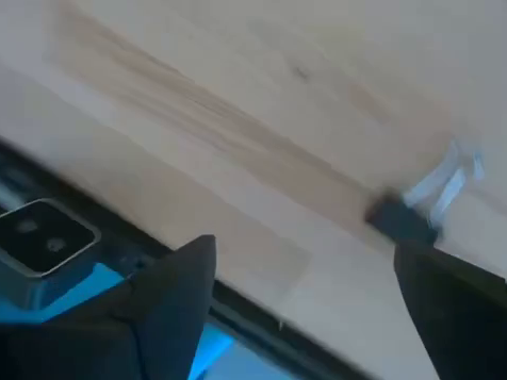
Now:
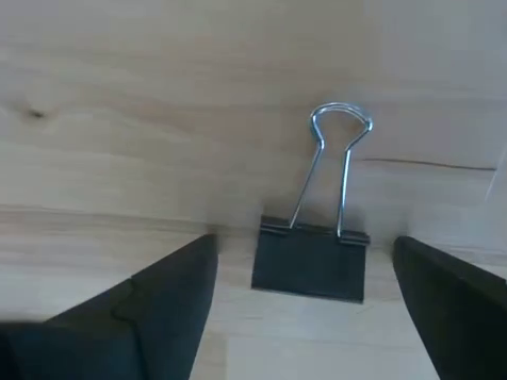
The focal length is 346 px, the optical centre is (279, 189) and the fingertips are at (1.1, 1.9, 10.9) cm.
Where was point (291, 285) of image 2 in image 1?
[390, 232]
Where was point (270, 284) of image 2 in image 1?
[375, 226]
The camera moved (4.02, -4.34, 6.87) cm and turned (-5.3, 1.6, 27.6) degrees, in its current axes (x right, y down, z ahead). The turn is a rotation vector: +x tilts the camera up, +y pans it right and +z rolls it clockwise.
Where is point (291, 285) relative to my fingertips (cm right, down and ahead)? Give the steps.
Match in image 1: (390, 232)
Lens distortion: small
Corrected for the turn = (390, 232) rotated by (5.3, -1.6, -27.6) degrees = (379, 147)
Shift in y = 147 − 285 = -138 px
Pixels from centre = 147 − 189 = -42 px
Depth = (focal length × move down − pixels from centre × move ahead) ÷ shift = (346 × (-4.34) − (-42) × 6.87) ÷ (-138) = (-1501.64 − (-288.54)) ÷ (-138) = -1213.1 ÷ (-138) = 8.8 cm
Right of the camera = (x − centre x) × depth ÷ focal length = (291 − 279) × 8.8 ÷ 346 = 0.3 cm
Down from the camera = (y − centre y) × depth ÷ focal length = (285 − 189) × 8.8 ÷ 346 = 2.4 cm
From the fingertips = (right, down, depth) − fingertips = (0.3, 2.4, 8.8) − (1.1, 1.9, 10.9) = (-0.8, 0.5, -2.1) cm
Would closing now pinch that exact spot? yes
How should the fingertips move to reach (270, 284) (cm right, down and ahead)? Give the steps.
Match in image 1: (375, 226)
Lens distortion: small
Corrected for the turn = (375, 226) rotated by (5.3, -1.6, -27.6) degrees = (364, 149)
Shift in y = 149 − 284 = -135 px
Pixels from centre = 149 − 189 = -40 px
Depth = (focal length × move down − pixels from centre × move ahead) ÷ shift = (346 × (-4.34) − (-40) × 6.87) ÷ (-135) = (-1501.64 − (-274.8)) ÷ (-135) = -1226.84 ÷ (-135) = 9.1 cm
Right of the camera = (x − centre x) × depth ÷ focal length = (270 − 279) × 9.1 ÷ 346 = -0.2 cm
Down from the camera = (y − centre y) × depth ÷ focal length = (284 − 189) × 9.1 ÷ 346 = 2.5 cm
From the fingertips = (right, down, depth) − fingertips = (-0.2, 2.5, 9.1) − (1.1, 1.9, 10.9) = (-1.3, 0.6, -1.8) cm
Would closing now pinch that exact spot? yes
